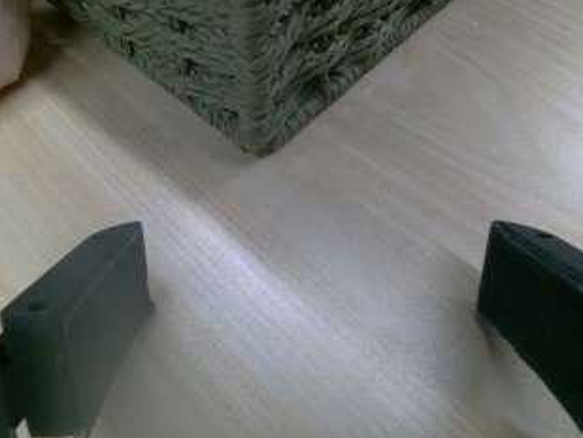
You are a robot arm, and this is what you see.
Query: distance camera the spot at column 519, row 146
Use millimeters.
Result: About 123 mm
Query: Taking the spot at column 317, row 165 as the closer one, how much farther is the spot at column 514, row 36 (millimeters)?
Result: About 25 mm
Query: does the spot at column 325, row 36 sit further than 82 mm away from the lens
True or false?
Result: True
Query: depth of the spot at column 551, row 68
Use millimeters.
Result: About 138 mm
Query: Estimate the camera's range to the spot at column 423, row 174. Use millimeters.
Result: About 118 mm
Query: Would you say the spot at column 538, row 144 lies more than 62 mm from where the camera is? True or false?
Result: True
